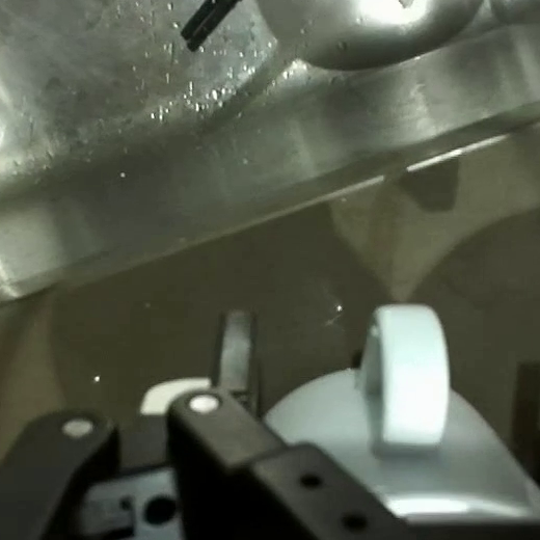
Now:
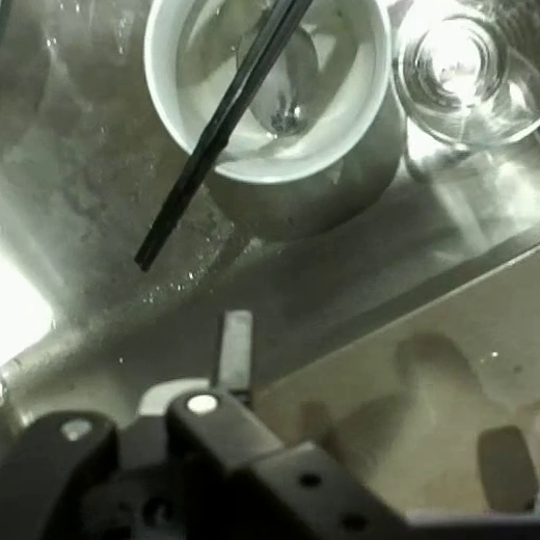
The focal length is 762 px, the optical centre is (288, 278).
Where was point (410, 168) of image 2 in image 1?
[496, 7]
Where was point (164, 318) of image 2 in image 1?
[173, 141]
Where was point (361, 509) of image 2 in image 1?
on the gripper
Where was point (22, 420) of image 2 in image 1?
out of view
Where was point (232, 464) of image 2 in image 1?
on the gripper
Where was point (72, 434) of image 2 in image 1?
on the gripper
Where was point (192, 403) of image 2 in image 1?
on the gripper
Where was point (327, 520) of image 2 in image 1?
on the gripper
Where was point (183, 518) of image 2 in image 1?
on the gripper
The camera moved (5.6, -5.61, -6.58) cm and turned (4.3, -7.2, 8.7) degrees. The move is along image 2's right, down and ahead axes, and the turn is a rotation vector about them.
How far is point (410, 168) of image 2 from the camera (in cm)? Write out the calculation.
Match in image 1: (496, 7)
Lens distortion: small
With the camera's turn undone = (496, 7) rotated by (-4.3, 7.2, -8.7) degrees = (555, 25)
Shift in x = 555 − 410 = 145 px
Pixels from centre = 555 − 288 = 267 px
Depth = (focal length × move right − pixels from centre × move ahead) ÷ shift = (762 × 5.6 − 267 × (-6.58)) ÷ 145 = (4267.2 − (-1756.86)) ÷ 145 = 6024.06 ÷ 145 = 41.5 cm
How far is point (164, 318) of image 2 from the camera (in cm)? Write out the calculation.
Match in image 1: (173, 141)
Lens distortion: small
With the camera's turn undone = (173, 141) rotated by (-4.3, 7.2, -8.7) degrees = (255, 212)
Shift in y = 212 − 318 = -106 px
Pixels from centre = 212 − 278 = -66 px
Depth = (focal length × move down − pixels from centre × move ahead) ÷ shift = (762 × (-5.61) − (-66) × (-6.58)) ÷ (-106) = (-4274.82 − 434.28) ÷ (-106) = -4709.1 ÷ (-106) = 44.4 cm
